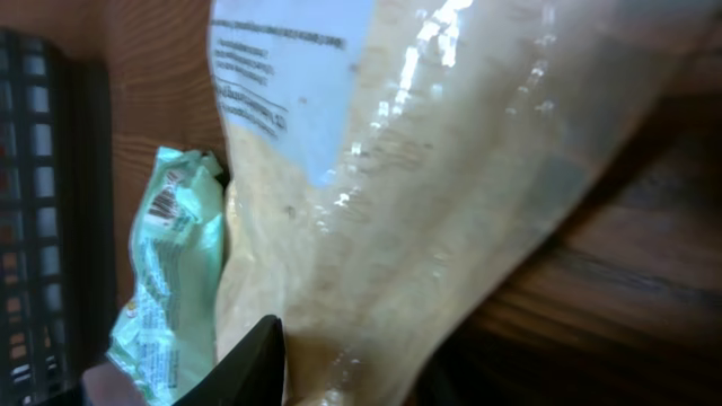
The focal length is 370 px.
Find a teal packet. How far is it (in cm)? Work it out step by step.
Position in the image: (161, 351)
Endpoints: (133, 270), (216, 286)
Size in pixels = sqrt((216 - 133)^2 + (286 - 270)^2) = 85 px
True size: about 3.8 cm
Distance = focal length * true size / size in pixels = 370 * 3.8 / 85 = 16.5 cm
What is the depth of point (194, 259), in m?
0.164
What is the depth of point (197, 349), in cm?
16.5
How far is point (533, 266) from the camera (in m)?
0.081
